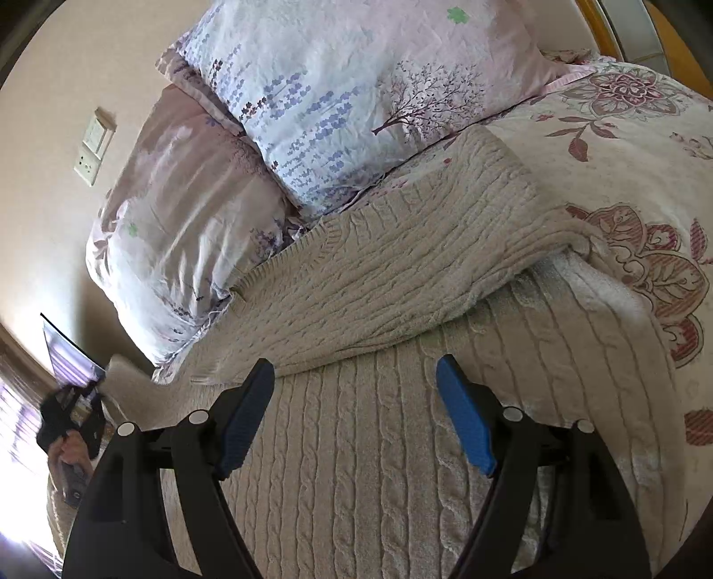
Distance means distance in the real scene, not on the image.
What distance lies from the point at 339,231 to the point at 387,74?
0.598 feet

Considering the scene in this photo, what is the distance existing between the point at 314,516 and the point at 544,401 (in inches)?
4.86

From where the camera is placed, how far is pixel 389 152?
287 millimetres

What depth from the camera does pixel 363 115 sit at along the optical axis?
0.254 meters

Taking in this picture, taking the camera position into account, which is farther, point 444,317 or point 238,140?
point 238,140

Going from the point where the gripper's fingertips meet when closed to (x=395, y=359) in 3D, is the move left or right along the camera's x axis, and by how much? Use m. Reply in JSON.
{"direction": "right", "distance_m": 0.021}

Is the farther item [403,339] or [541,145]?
[541,145]

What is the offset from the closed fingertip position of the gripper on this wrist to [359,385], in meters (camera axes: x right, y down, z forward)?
(0.001, 0.017, 0.020)

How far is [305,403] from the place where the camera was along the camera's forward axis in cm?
16.6

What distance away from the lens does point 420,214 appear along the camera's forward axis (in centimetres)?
20.9

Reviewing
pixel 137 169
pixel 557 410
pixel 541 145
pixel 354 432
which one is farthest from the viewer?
pixel 137 169

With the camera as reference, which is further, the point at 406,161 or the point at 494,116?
the point at 406,161

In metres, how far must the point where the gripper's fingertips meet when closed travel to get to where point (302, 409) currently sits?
0.065

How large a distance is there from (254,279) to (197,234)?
107mm

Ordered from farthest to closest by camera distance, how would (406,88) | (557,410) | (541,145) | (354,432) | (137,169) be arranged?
(137,169)
(406,88)
(541,145)
(354,432)
(557,410)

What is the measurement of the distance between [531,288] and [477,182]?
0.276ft

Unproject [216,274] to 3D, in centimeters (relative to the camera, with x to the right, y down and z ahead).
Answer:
(-19.9, -2.2, 35.6)

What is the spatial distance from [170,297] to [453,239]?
0.421 meters

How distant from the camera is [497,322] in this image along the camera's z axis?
11.6cm

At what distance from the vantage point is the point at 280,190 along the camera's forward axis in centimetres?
35.2

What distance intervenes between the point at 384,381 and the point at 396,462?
0.146ft

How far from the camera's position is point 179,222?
0.321m

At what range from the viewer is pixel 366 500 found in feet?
0.326

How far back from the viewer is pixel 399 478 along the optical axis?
0.098 meters

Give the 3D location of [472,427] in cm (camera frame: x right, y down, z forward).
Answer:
(3.7, 4.3, 7.3)

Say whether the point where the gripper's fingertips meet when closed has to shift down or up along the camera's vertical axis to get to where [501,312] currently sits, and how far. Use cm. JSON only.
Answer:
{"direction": "up", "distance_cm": 2.6}

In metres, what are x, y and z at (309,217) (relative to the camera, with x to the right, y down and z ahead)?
(-0.061, -0.096, 0.352)
